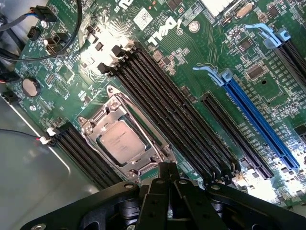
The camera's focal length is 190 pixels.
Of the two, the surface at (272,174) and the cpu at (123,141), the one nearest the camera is the surface at (272,174).
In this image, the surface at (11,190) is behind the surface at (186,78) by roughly 2.7 cm.
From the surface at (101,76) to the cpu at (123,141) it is 6.9 cm.
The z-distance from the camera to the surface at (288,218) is 7.5 cm.
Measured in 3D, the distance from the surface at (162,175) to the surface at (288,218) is 7.2 cm.
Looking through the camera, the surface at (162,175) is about 12.8 cm away.
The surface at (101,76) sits 18.3 cm from the camera.
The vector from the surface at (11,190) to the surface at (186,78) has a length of 20.1 cm.
